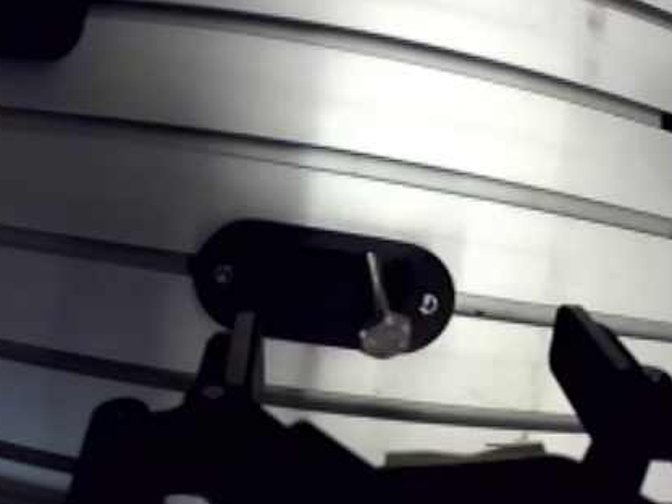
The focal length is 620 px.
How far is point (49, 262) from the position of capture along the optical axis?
23.7cm

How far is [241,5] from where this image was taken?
0.232 metres

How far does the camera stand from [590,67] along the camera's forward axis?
0.253 meters

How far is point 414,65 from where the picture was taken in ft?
0.801

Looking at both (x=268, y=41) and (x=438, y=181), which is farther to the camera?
(x=438, y=181)

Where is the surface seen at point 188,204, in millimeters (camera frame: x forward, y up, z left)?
(241, 19, 58)

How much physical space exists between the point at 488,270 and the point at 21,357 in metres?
0.206

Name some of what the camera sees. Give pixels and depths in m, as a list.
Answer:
- black oval holder [268,278]: 0.234 m
- slotted table [71,157]: 0.233 m

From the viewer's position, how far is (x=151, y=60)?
232mm

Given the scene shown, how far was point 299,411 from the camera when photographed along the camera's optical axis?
25.8 cm

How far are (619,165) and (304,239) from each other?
5.80 inches

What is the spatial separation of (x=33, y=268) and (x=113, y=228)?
4.0 centimetres

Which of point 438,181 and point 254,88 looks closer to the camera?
point 254,88

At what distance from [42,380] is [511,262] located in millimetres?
208

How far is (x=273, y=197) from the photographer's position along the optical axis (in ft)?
0.803

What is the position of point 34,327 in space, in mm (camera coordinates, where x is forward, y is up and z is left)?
(239, -32, 127)

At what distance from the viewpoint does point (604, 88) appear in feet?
0.835
